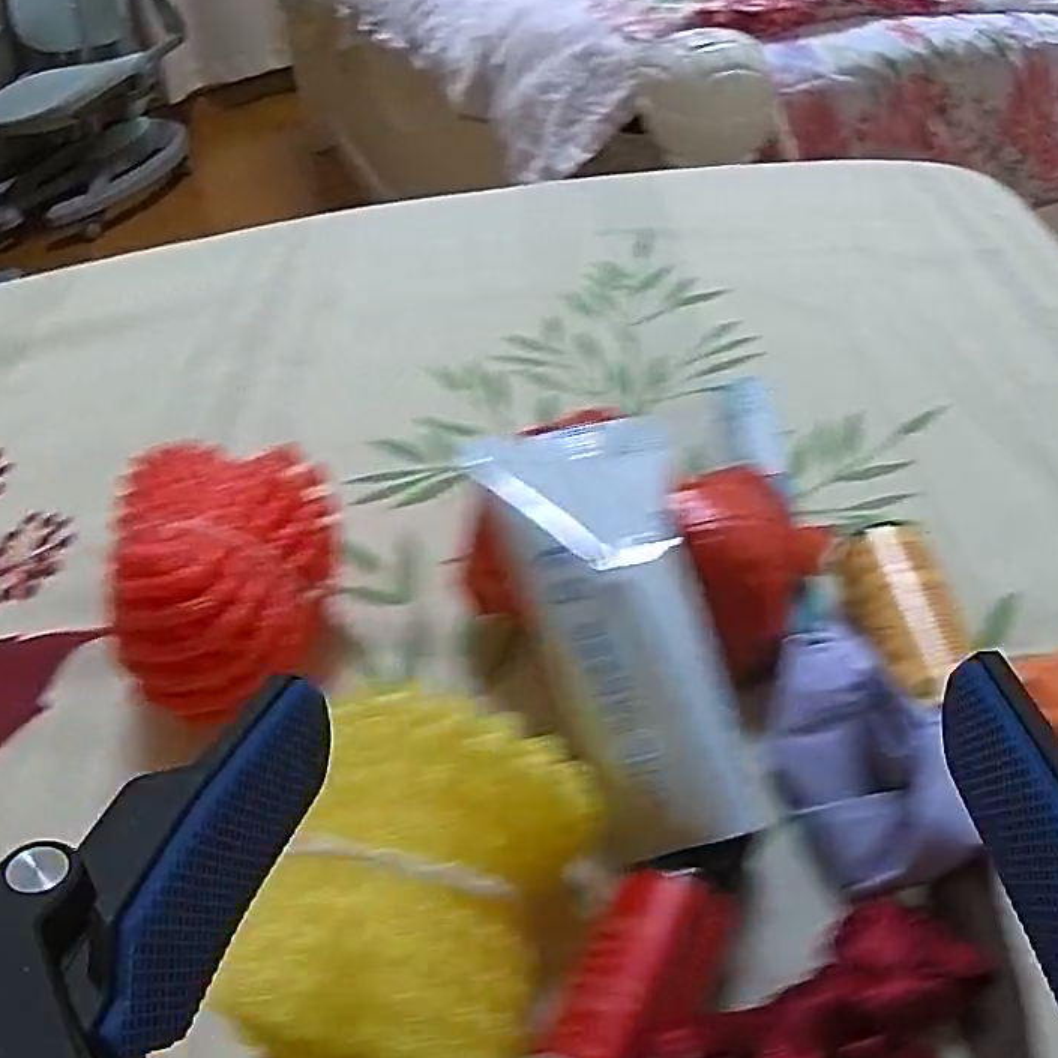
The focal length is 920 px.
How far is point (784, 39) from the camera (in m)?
0.657
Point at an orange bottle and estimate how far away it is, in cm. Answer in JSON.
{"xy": [907, 614], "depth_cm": 19.0}
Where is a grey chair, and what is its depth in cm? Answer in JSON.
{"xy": [81, 74], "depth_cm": 189.1}
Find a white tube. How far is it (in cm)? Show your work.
Pixel: (622, 629)
Endpoints: (545, 657), (706, 611)
Span in the image = sqrt((706 - 545)**2 + (657 - 611)**2) = 167 px
Real span ~ 3.1 cm
Distance from the camera = focal length * real span / span in the image = 920 * 3.1 / 167 = 17.1 cm
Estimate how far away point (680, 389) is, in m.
0.285
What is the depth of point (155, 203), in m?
2.028
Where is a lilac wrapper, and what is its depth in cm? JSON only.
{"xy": [854, 764], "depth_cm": 16.3}
